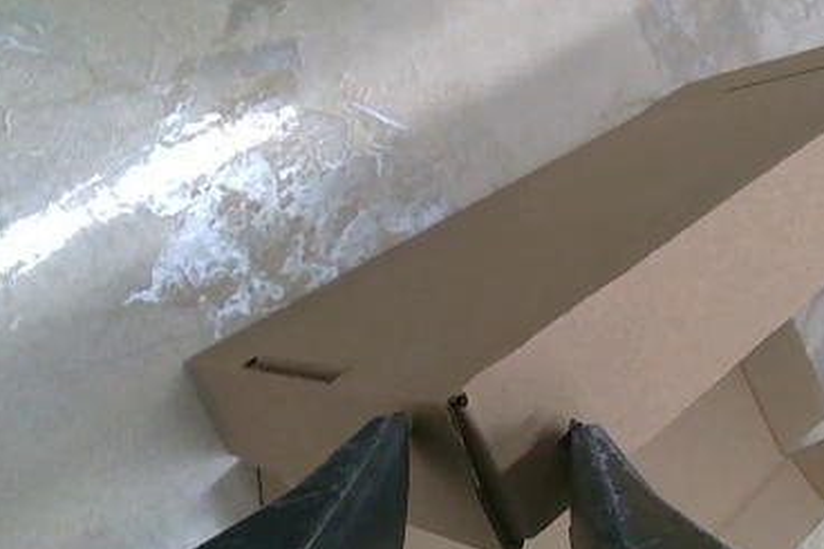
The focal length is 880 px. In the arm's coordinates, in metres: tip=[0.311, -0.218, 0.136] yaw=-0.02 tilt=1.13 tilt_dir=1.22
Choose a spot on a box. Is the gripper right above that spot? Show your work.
Box: at (699, 218)
Going straight down, the gripper lands at: (485, 436)
Offset right in the image ≈ 0.048 m
Offset up in the image ≈ 0.044 m
Image right, in the arm's axes = (cos(yaw), sin(yaw)) = (cos(-0.02), sin(-0.02)) = (1.000, -0.020)
Image up, in the arm's axes = (-sin(yaw), cos(yaw)) = (0.020, 1.000)
Move = offset right × image right + offset up × image up = 0.048 × (1.000, -0.020) + 0.044 × (0.020, 1.000) = (0.049, 0.043) m
Target = tip + move = (0.311, -0.218) + (0.049, 0.043) = (0.360, -0.175) m
Length of the move = √(0.049² + 0.043²) = 0.065 m
Lined up (within 0.02 m)? 0.065 ≥ 0.02, so no
